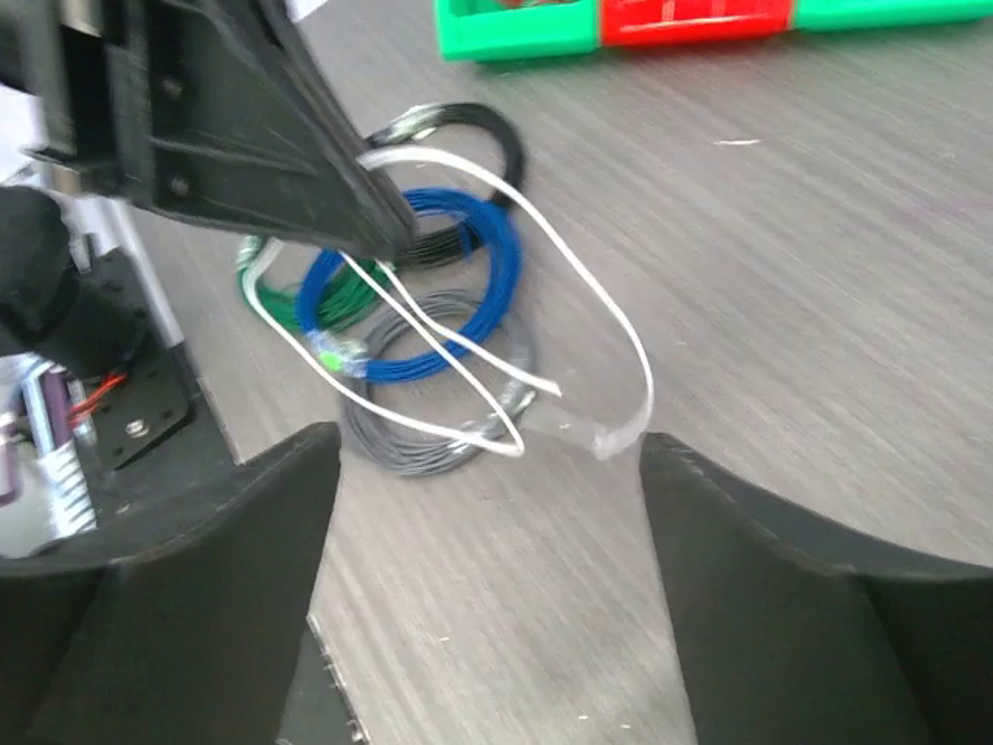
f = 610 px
In the pointing direction, the distance still to close between the jaws and the grey coil is 112 mm.
To center on the grey coil, the arm must translate left.
